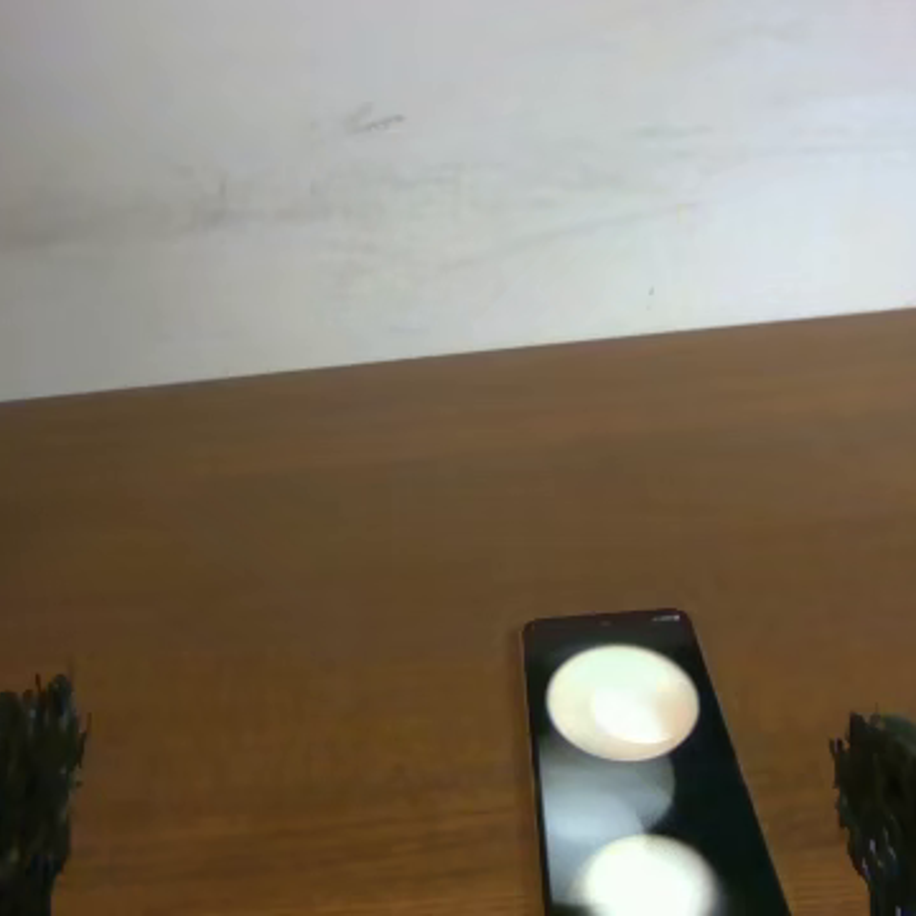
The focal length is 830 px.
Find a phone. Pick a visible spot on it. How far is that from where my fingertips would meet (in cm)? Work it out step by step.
Where the fingertips would meet: at (466, 752), depth ≈ 9.5 cm
Phone: at (645, 812), depth ≈ 27.2 cm
Forward = object depth − fingertip depth = 27.2 − 9.5 = 17.7 cm
Right of the fingertips ≈ 5.7 cm
Down from the fingertips ≈ 8.3 cm
Total distance = √(forward² + right² + down²) = √(17.7² + 5.7² + 8.3²) = 20.4 cm
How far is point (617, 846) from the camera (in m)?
0.26
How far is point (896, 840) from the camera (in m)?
0.09
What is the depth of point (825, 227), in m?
0.59
